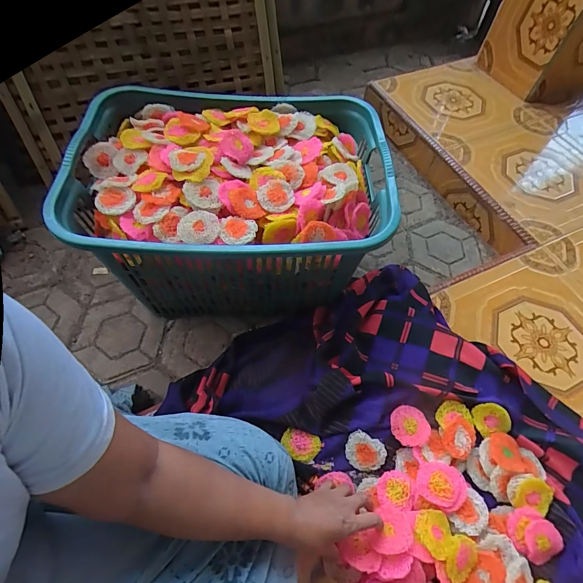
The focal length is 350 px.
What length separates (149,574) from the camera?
379 mm

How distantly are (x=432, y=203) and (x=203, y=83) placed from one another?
72.3 centimetres

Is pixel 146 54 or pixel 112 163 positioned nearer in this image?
pixel 112 163

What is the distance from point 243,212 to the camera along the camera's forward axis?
588 mm

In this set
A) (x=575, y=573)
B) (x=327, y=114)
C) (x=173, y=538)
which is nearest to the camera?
(x=173, y=538)

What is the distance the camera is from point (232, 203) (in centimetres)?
58.6

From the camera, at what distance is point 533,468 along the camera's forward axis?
59.8cm

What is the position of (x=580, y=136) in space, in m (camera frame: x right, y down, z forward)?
(0.874, -0.470, 1.062)

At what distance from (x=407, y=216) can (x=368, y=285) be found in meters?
0.369

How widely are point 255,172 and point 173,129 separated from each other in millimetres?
194

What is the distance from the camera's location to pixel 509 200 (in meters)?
0.925

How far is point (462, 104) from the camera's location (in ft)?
3.608

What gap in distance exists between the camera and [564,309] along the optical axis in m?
0.774

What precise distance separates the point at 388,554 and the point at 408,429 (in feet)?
0.596

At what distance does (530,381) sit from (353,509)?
43.8cm

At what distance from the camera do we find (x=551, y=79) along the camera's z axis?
1.054 m

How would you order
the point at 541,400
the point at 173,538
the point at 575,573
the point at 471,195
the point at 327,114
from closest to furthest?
the point at 173,538 < the point at 575,573 < the point at 541,400 < the point at 327,114 < the point at 471,195

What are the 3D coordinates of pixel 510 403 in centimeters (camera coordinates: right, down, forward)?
(40.5, 20.7, 64.8)

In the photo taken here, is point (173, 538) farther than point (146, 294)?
No

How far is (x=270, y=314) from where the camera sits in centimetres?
80.1

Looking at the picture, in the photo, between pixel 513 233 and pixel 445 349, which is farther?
pixel 513 233

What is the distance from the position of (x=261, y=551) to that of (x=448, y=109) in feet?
3.997

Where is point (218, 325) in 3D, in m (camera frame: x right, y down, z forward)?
(-0.169, 0.078, 0.812)
